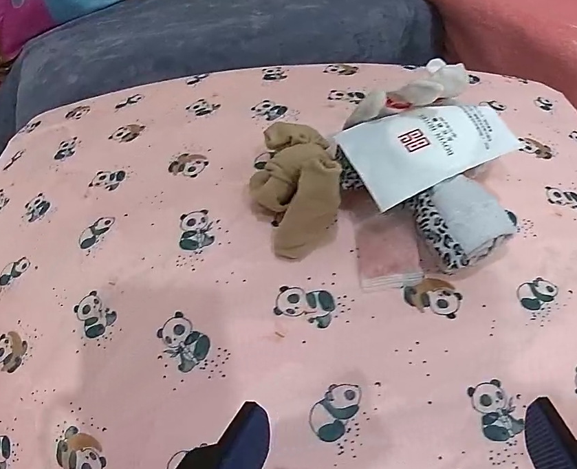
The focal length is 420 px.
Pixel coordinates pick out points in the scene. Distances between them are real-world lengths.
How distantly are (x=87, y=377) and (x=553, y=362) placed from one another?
271mm

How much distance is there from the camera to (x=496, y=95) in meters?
0.391

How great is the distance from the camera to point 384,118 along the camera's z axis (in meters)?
0.266

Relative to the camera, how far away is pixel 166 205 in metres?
0.303

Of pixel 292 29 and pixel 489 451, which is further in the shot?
pixel 292 29

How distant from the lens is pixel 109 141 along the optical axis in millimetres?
377

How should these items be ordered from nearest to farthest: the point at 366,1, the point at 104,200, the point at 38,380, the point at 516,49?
the point at 38,380 < the point at 104,200 < the point at 516,49 < the point at 366,1

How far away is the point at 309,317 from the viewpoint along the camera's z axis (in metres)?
0.232

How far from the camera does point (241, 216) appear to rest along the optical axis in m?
0.287

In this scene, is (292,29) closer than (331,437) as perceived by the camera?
No

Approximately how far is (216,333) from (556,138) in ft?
1.138

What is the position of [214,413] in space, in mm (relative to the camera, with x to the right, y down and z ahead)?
(-41, 88, 201)

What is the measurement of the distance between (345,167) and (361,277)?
0.071 m

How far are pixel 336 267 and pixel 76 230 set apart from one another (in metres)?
0.202

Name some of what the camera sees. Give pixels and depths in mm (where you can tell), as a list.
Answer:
- white paper tag [426, 150]: 244 mm
- tan stocking [296, 189]
- rolled leopard-trimmed cloth [467, 227]: 222 mm

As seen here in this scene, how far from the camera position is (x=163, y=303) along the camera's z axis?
247mm

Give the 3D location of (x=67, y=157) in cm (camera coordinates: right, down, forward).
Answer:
(-22.2, -8.0, 37.3)

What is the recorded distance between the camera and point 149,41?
1.746 ft
